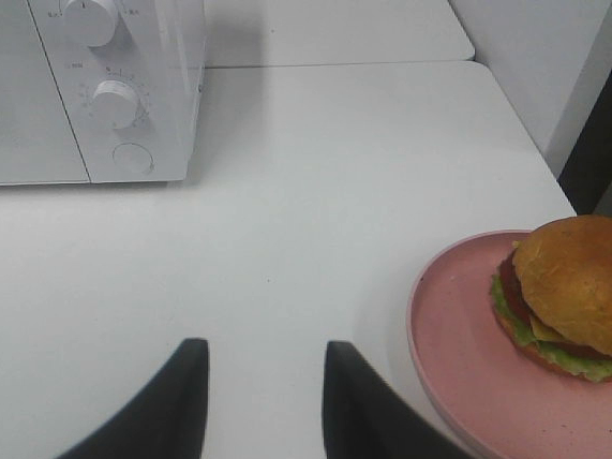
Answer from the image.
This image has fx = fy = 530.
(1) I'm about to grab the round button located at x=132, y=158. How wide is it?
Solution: 3.2 centimetres.
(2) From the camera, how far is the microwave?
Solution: 40.2 centimetres.
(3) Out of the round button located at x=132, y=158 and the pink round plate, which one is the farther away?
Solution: The round button.
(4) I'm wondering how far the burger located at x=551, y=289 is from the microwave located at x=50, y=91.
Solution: 36.5 centimetres.
